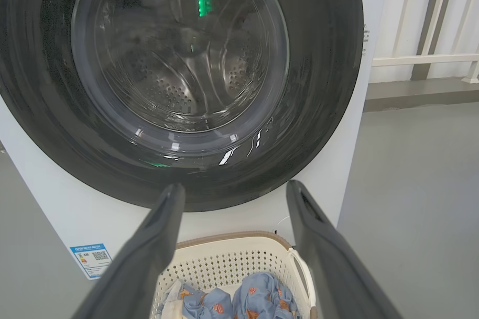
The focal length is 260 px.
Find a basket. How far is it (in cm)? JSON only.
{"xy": [216, 260], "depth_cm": 52.3}
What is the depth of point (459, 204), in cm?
72.8
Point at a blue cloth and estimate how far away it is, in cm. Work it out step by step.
Location: (207, 308)
Endpoints: (183, 309), (233, 315)
Size in the image = sqrt((233 - 183)^2 + (315 - 309)^2) = 50 px
Real size: about 9.2 cm
Depth = focal length * real size / size in the image = 260 * 9.2 / 50 = 47.8 cm
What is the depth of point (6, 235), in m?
0.70
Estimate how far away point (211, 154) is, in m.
0.44
